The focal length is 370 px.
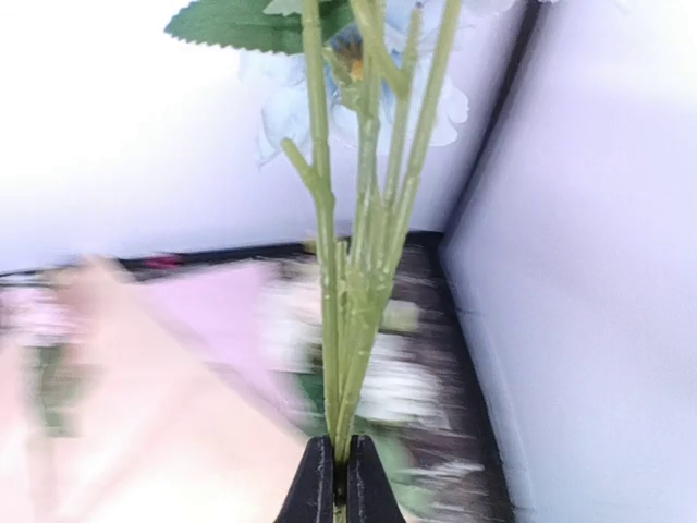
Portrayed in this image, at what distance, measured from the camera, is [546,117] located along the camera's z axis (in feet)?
1.146

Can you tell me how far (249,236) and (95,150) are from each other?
236 mm

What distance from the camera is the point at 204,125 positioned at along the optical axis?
351 mm

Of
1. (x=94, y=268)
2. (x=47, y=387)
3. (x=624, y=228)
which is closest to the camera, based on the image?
(x=624, y=228)

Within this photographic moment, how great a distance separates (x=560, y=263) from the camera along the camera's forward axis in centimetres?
35.9

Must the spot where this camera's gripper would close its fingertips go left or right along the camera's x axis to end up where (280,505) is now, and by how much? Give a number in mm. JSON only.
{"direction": "left", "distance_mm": 57}

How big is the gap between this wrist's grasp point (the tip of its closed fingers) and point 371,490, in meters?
0.028

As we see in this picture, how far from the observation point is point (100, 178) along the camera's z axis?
0.379 m

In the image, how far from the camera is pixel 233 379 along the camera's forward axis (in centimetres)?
38.3

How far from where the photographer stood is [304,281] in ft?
1.510

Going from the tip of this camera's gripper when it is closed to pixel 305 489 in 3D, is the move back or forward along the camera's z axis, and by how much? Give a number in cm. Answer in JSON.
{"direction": "back", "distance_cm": 2.6}

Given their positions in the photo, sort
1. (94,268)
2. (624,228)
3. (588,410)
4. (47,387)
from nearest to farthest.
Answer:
(624,228) → (588,410) → (47,387) → (94,268)

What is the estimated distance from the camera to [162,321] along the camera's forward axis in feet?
1.373

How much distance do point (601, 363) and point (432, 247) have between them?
0.275 meters

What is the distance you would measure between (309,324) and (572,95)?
15.12 inches

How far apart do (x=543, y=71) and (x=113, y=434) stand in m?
0.615

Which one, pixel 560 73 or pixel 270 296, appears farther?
pixel 270 296

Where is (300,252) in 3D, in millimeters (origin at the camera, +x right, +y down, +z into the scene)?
(-52, -13, 503)

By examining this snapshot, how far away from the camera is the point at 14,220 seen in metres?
0.400

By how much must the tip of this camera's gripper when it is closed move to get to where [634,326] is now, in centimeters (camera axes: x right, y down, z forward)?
(25.7, 0.4, 15.7)

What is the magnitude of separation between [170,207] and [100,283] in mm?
159

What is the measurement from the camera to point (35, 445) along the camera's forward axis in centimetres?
31.7

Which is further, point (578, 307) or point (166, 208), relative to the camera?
point (166, 208)

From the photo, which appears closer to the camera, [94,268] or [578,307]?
[578,307]

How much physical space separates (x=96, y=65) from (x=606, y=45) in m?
0.475

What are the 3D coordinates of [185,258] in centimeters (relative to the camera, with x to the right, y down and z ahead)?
(-21.4, -0.5, 49.3)

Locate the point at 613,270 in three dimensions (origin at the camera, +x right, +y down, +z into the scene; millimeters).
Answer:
(253, 8, 279)
